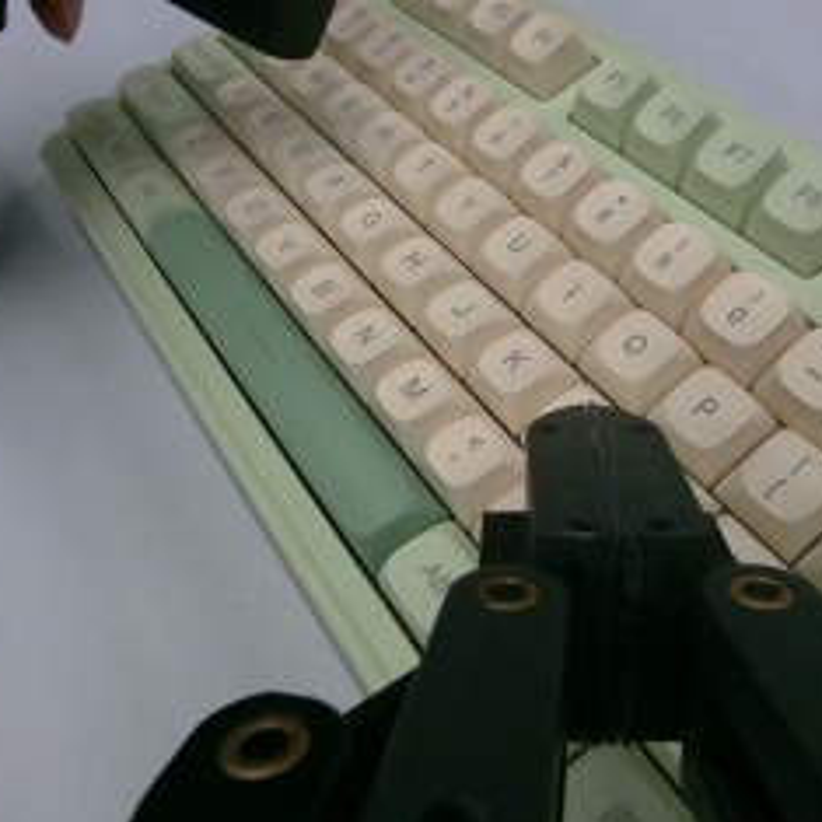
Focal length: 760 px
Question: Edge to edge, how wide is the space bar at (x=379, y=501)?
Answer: roughly 0.017 m

